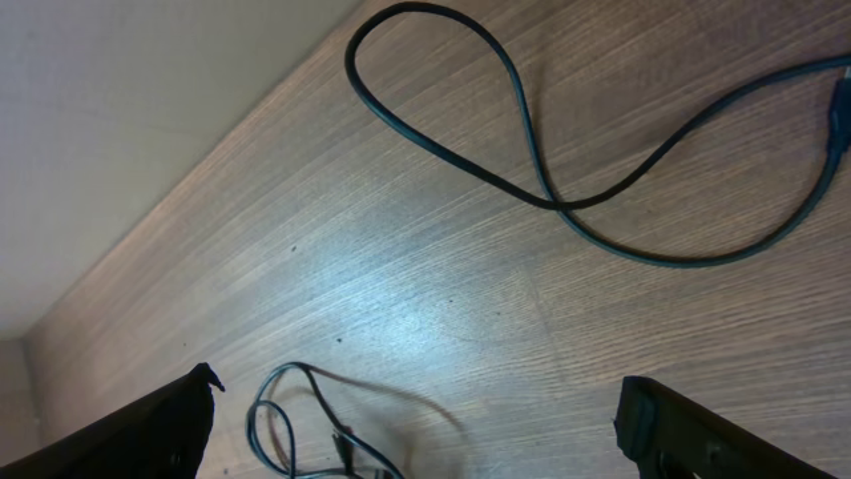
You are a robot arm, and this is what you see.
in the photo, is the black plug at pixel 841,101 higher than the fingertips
yes
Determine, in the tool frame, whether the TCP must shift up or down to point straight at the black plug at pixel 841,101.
up
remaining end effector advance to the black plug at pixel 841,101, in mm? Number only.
176
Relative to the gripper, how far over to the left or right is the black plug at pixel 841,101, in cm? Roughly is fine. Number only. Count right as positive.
23
